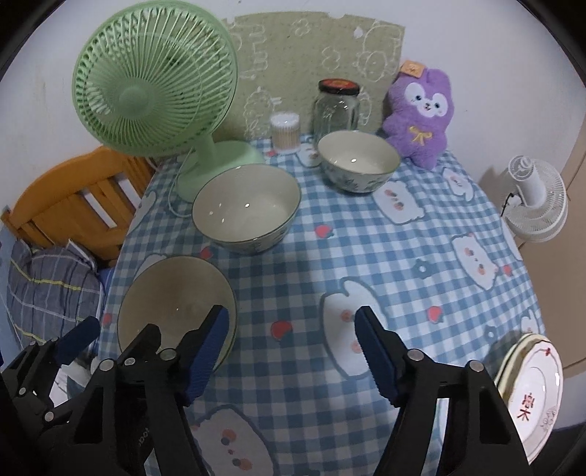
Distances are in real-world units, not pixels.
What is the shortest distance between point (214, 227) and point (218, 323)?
0.588ft

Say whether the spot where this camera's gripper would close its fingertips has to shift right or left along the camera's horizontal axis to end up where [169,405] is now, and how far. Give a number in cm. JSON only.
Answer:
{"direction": "left", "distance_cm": 3.8}

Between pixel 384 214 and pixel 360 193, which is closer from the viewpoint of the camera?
pixel 384 214

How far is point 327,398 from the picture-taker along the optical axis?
19.0cm

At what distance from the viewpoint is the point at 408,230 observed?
0.297 meters

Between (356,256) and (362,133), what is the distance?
8.31 inches

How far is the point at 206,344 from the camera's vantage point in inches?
3.27

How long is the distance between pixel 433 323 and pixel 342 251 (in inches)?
5.84

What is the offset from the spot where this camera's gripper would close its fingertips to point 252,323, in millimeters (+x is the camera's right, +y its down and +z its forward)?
(-44, 43, 109)

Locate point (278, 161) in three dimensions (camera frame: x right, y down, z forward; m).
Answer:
(-0.023, -0.164, 0.389)

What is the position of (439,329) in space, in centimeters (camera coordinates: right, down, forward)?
(17.8, 9.4, 21.6)

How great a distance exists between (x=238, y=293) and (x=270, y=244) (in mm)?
70

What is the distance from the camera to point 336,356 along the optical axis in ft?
0.701

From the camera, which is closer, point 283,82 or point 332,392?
point 332,392

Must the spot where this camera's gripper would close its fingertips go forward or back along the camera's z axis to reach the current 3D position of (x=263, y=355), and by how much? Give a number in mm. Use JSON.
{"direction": "forward", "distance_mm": 89}

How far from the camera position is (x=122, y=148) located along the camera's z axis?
0.210 metres

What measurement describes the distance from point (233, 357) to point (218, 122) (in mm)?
271

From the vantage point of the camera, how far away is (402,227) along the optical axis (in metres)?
0.300

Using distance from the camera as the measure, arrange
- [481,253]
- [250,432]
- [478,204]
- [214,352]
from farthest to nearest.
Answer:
1. [478,204]
2. [481,253]
3. [250,432]
4. [214,352]

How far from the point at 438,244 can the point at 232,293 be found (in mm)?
287

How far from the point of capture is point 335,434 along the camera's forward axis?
16.6 cm

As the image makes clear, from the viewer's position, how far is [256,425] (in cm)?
17.5

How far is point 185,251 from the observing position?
29.3cm

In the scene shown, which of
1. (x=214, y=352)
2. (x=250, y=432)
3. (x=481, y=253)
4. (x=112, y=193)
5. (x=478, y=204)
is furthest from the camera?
(x=112, y=193)

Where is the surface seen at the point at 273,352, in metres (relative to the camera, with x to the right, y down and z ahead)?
(-0.019, 0.106, 0.219)

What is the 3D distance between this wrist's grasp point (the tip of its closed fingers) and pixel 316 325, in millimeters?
116
